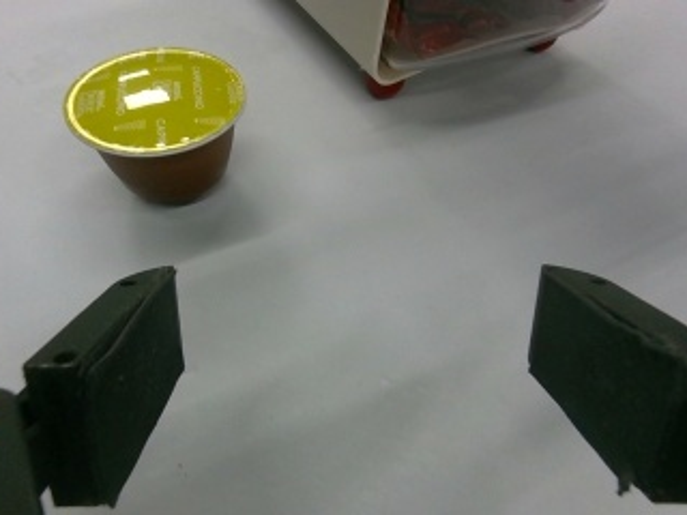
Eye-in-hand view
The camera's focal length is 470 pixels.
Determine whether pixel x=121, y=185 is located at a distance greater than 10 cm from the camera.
Yes
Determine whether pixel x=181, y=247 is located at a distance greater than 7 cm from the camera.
Yes
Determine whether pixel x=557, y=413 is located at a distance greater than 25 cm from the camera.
No
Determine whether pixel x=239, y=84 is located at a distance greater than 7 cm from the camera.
Yes
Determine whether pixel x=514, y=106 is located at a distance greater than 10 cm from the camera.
Yes
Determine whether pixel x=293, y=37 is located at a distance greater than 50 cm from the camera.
No
